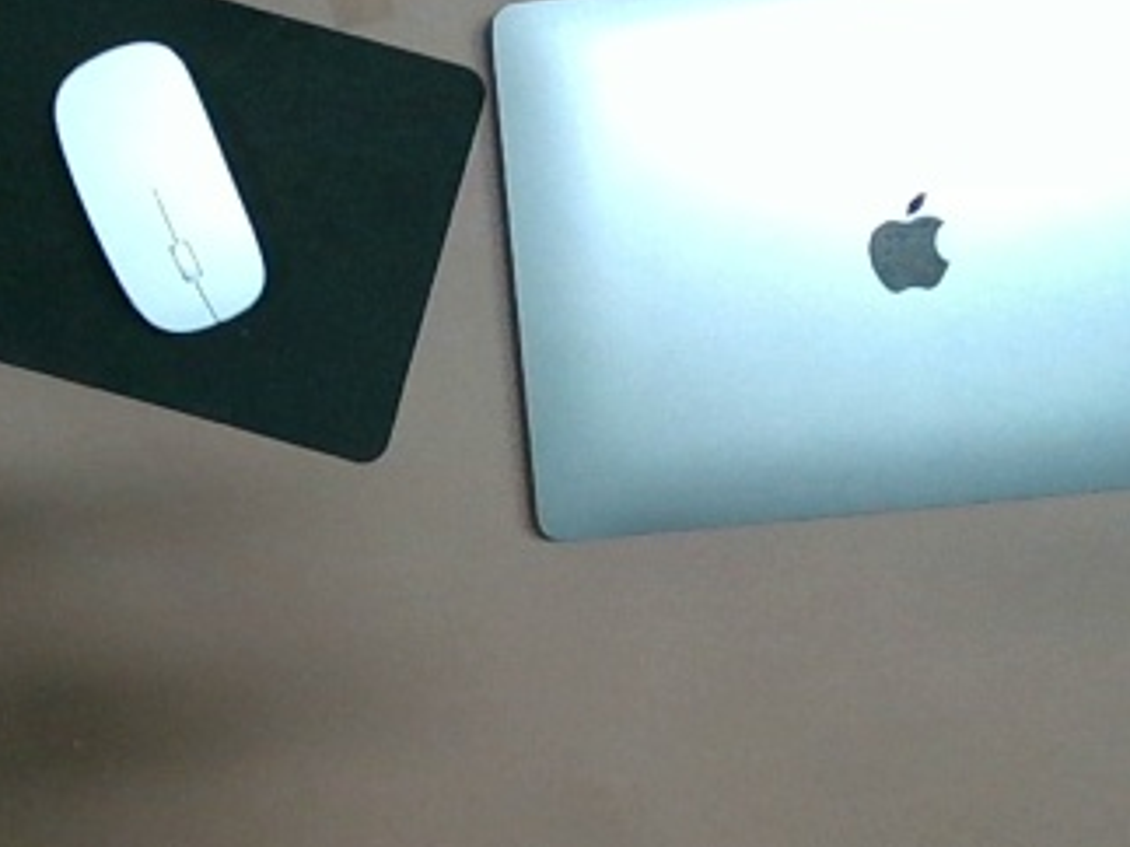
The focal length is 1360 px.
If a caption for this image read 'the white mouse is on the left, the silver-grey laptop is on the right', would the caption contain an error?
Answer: no
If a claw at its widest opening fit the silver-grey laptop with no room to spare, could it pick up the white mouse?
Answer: yes
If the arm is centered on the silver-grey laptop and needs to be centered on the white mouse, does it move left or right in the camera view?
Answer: left
